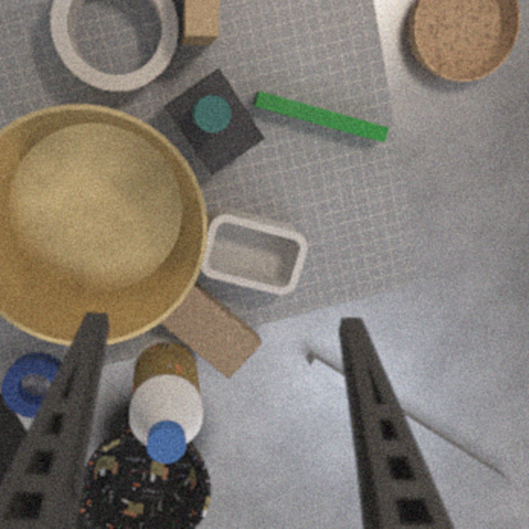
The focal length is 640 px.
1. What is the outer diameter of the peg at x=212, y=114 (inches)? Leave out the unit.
1.1
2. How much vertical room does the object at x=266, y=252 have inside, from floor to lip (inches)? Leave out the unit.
1.5
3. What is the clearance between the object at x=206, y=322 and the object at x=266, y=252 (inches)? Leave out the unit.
0.7
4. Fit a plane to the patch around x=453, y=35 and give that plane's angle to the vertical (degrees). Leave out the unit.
90
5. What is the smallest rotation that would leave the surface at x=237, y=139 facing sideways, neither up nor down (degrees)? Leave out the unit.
90
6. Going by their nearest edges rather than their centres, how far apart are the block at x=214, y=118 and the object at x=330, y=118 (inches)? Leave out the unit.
0.5
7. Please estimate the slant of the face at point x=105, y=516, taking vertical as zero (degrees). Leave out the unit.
14
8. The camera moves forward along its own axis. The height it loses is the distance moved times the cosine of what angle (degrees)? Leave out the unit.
17
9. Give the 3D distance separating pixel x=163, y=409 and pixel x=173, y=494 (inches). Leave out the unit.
8.0
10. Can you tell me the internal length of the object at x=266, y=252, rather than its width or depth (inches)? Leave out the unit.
3.1
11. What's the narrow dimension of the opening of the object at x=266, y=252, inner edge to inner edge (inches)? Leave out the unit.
1.8
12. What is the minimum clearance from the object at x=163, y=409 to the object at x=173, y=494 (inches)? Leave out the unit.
0.6
